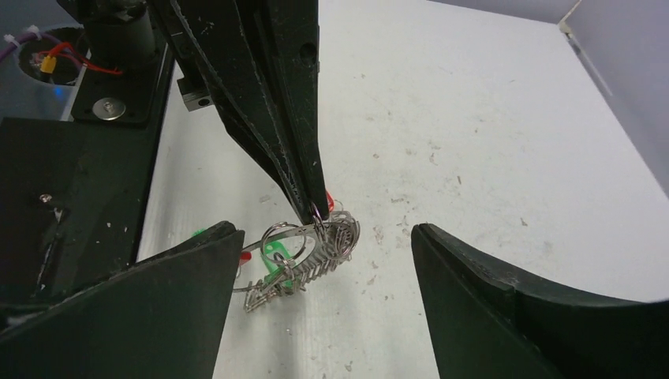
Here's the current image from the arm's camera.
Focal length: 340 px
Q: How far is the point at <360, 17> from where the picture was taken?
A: 54.9 cm
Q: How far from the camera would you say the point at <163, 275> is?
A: 8.6 cm
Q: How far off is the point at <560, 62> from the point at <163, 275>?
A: 76.2 cm
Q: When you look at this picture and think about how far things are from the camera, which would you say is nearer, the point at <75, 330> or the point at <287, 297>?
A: the point at <75, 330>
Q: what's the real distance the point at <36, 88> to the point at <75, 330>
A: 41.8 cm
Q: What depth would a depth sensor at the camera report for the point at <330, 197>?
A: 36.7 cm
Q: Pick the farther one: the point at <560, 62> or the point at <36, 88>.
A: the point at <560, 62>
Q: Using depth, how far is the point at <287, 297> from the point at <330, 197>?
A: 11.4 cm
